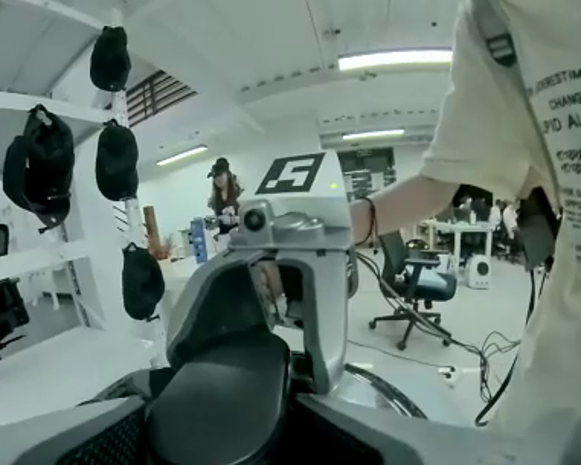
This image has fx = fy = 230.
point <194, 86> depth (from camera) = 93.5 in
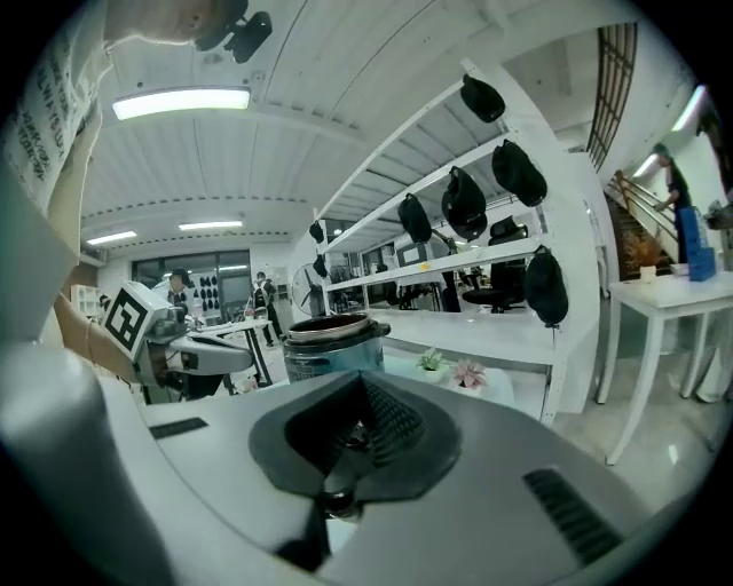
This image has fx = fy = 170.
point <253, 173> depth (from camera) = 81.4 in
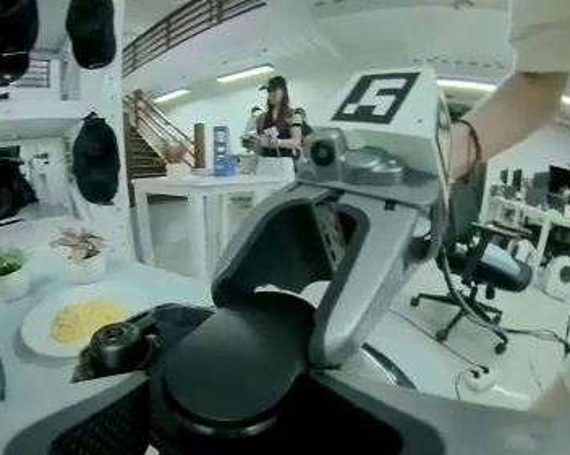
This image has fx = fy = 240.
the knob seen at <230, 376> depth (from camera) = 3.1 in
